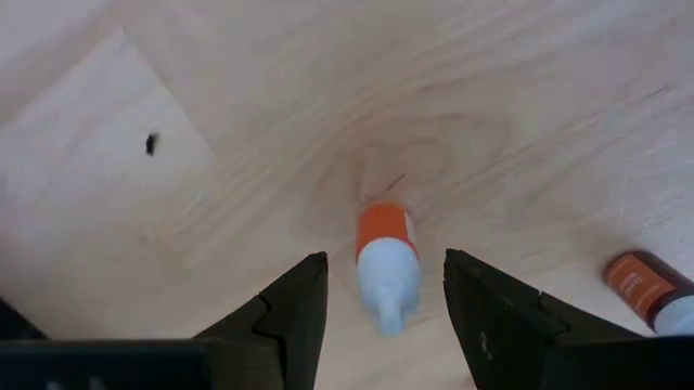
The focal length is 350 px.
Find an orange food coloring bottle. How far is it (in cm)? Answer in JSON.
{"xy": [386, 260], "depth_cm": 9.6}
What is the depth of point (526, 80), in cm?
11.1
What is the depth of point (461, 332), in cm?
9.3
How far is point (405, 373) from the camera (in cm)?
17.2
